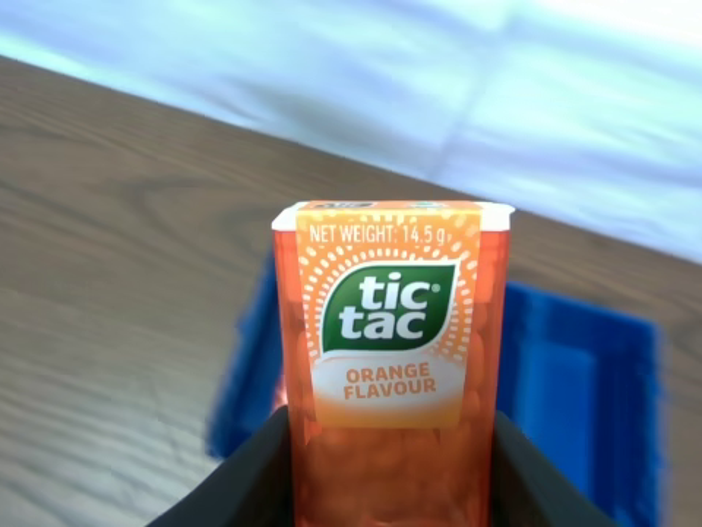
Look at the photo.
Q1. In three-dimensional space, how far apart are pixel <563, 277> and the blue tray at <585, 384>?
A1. 112 mm

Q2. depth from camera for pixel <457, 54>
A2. 325 mm

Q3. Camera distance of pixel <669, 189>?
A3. 389 mm

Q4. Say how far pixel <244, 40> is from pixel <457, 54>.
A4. 160 mm

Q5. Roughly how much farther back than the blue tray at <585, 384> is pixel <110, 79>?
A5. 74 mm

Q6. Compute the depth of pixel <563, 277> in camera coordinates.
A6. 448 mm

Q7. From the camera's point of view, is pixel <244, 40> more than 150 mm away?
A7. Yes

